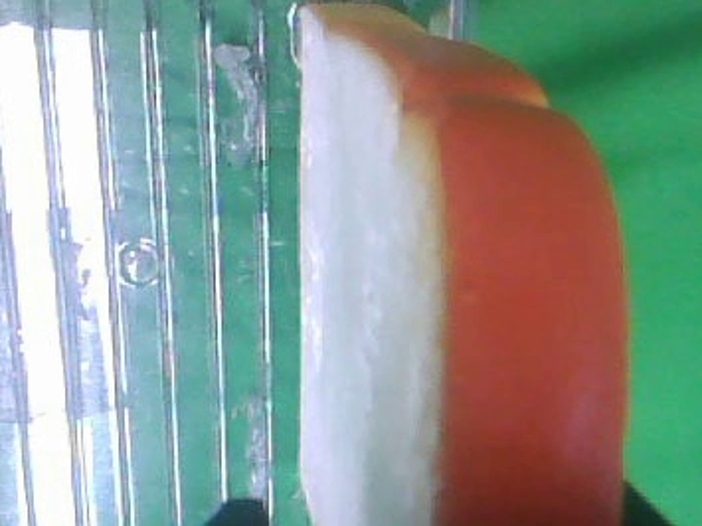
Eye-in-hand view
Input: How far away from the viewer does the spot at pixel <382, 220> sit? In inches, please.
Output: 4.5 in
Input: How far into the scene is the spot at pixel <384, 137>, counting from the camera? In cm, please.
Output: 11.5 cm
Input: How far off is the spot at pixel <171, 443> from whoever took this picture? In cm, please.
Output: 23.8 cm
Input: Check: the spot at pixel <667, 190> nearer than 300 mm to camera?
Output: yes
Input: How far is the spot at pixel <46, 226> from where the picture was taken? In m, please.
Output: 0.226 m
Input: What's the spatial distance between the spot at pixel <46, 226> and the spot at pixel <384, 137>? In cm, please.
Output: 13.2 cm
